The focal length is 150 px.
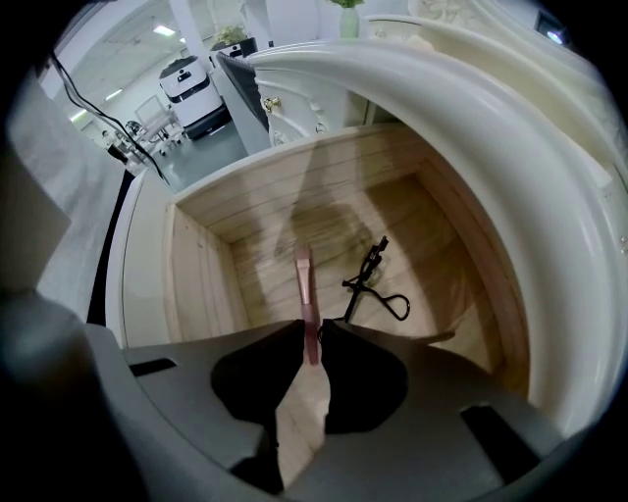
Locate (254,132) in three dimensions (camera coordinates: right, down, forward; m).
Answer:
(-0.407, -0.785, 0.816)

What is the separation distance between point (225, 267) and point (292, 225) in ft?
0.25

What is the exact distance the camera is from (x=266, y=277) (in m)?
0.13

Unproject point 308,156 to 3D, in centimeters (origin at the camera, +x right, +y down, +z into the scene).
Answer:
(-0.4, -6.4, 9.3)

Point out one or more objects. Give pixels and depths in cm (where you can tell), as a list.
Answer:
- drawer (196, 279): 7.9 cm
- black eyelash curler (359, 284): 12.2 cm
- pink makeup brush (305, 285)

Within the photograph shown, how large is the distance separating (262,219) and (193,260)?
0.226ft

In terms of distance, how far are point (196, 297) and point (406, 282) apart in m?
0.17

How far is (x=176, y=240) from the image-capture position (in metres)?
0.07

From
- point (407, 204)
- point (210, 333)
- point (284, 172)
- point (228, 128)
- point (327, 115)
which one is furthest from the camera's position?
point (228, 128)

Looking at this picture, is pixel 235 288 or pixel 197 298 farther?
pixel 235 288

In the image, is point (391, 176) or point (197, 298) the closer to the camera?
point (197, 298)

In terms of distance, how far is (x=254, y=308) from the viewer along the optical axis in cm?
12.4

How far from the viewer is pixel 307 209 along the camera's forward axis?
0.15m

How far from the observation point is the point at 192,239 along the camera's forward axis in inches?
3.45

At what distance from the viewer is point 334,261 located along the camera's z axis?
0.443ft

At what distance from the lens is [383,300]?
0.397 feet

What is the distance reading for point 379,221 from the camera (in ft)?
0.48

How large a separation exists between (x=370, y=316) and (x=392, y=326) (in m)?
0.02
